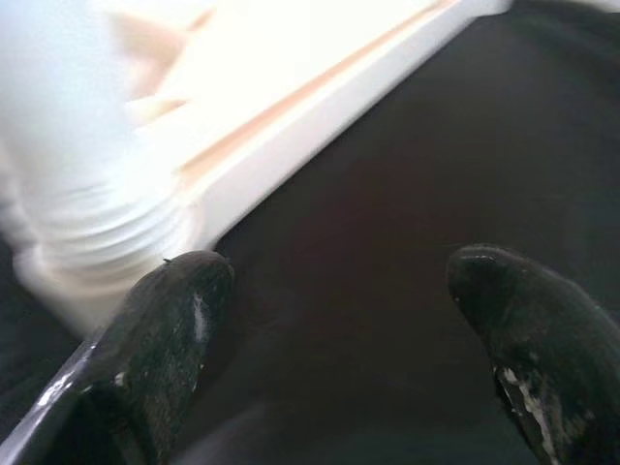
<question>Tell me the distance from the viewpoint to the spot at pixel column 147, row 381. [millimeters]</question>
<answer>64 millimetres</answer>
<question>What's the spatial distance between the spot at pixel column 147, row 381 and the spot at pixel column 538, row 408 (millimeters)?</question>
<answer>67 millimetres</answer>
<question>Compute the depth of the spot at pixel column 572, row 335 in camera coordinates. [millimeters]</question>
<answer>61 millimetres</answer>
<question>Tell me if the spot at pixel column 197, row 300 is beyond 150 millimetres from the camera.</question>
<answer>No</answer>
<question>Please report the distance between the lens and the spot at pixel column 572, row 294. [millimeters]</question>
<answer>68 millimetres</answer>
